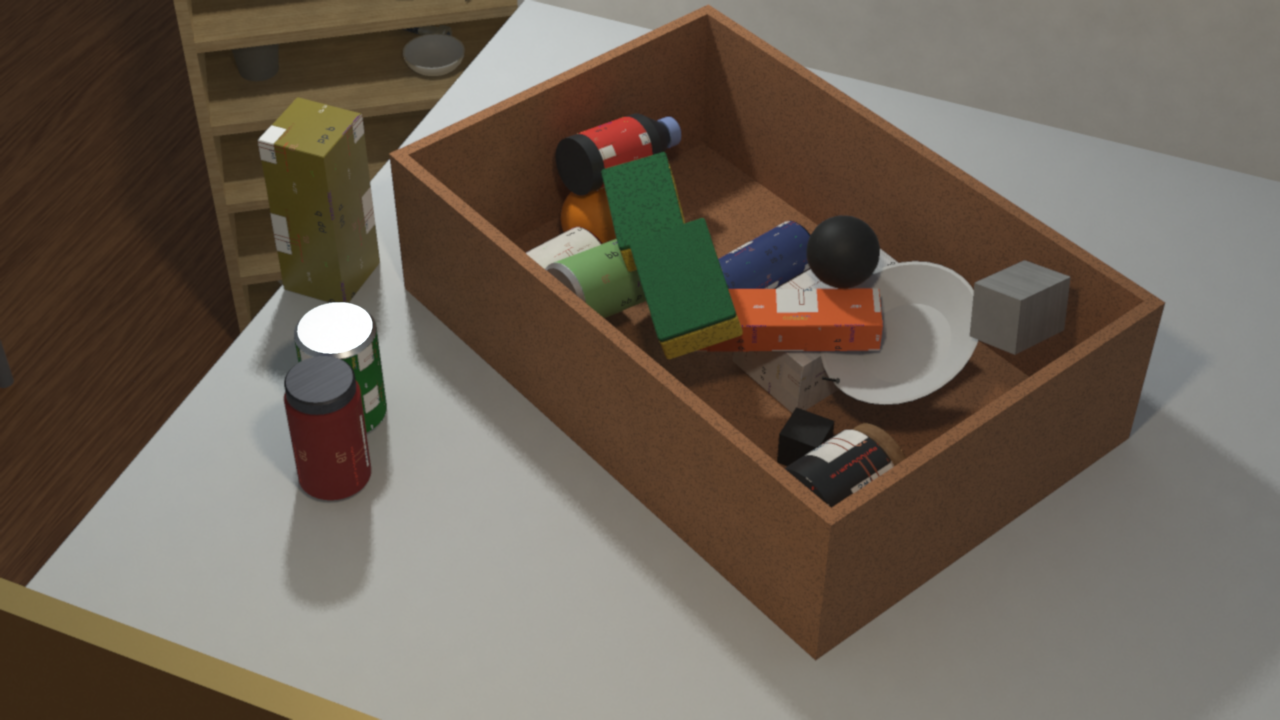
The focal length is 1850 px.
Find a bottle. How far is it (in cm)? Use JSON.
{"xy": [611, 149], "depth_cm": 181.7}
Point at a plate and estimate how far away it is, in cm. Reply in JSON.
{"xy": [910, 335], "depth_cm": 169.1}
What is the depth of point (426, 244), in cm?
177.6
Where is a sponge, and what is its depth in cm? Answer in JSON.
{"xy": [641, 201], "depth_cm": 172.7}
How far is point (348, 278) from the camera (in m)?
1.834
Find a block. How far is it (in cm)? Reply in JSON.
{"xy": [1019, 306], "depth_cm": 157.7}
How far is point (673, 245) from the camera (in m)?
1.664
